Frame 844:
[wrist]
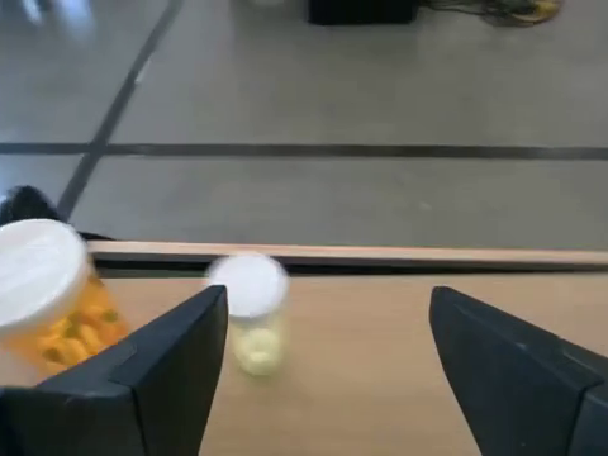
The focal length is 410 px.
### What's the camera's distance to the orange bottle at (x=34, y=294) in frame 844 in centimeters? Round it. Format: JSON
{"value_cm": 13}

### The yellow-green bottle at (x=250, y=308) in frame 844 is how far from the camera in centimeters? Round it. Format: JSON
{"value_cm": 14}

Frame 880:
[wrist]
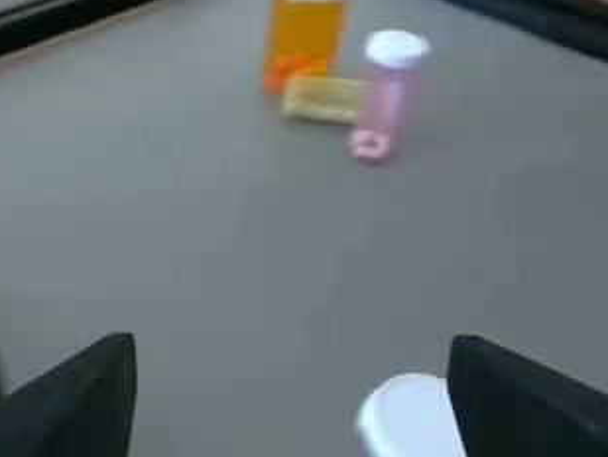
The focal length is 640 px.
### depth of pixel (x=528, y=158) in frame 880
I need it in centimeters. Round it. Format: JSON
{"value_cm": 36}

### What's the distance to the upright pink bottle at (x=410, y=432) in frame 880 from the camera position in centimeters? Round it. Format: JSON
{"value_cm": 15}

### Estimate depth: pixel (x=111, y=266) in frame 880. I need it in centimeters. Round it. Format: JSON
{"value_cm": 25}

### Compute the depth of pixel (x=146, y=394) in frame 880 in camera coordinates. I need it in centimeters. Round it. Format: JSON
{"value_cm": 21}

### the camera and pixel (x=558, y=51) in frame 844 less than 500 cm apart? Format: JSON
{"value": true}

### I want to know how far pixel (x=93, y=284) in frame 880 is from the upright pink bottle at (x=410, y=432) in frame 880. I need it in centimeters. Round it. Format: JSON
{"value_cm": 15}

